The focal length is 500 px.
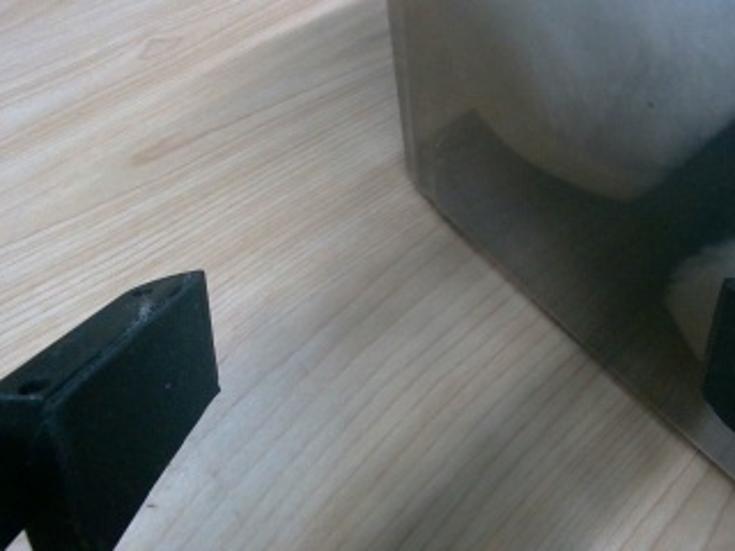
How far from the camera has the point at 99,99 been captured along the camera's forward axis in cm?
21.8

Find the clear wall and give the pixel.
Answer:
(520,216)

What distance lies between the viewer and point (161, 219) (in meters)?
0.186

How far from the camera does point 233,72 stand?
8.78 inches

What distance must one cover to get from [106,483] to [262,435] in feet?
0.270

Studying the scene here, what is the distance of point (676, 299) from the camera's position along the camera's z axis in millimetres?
95

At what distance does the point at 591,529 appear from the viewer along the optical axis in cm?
13.1

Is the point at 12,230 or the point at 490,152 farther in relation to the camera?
the point at 12,230

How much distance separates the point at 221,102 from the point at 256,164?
0.127 feet

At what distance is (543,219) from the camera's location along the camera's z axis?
0.125m

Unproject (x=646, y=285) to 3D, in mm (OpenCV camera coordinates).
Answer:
(59, 2, 101)

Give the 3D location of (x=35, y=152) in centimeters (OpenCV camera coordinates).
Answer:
(-12.9, -4.8, 20.5)

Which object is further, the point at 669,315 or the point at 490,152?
the point at 490,152

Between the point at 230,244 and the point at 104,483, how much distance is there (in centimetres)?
11.9

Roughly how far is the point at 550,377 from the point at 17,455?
133 mm

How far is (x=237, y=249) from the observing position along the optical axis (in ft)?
0.586

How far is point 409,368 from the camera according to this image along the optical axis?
155 millimetres
